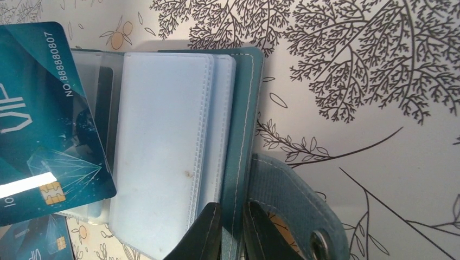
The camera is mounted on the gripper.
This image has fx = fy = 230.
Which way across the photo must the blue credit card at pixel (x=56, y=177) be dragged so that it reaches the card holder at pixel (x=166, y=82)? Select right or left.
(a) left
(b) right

b

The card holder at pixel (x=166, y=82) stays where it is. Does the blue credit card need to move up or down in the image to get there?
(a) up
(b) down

a

